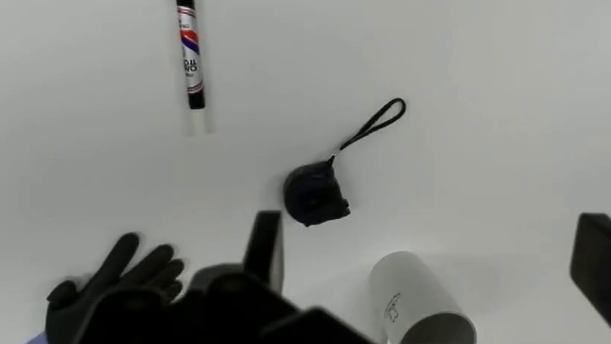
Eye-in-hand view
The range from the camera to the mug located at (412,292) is 56 centimeters.
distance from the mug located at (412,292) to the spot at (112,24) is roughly 39 centimeters
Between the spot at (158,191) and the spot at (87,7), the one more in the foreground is the spot at (87,7).
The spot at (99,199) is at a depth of 56 centimeters.
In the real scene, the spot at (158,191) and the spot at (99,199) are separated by 6 centimeters, point to point.
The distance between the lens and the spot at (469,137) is 60 centimeters.
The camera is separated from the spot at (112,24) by 50 centimeters.
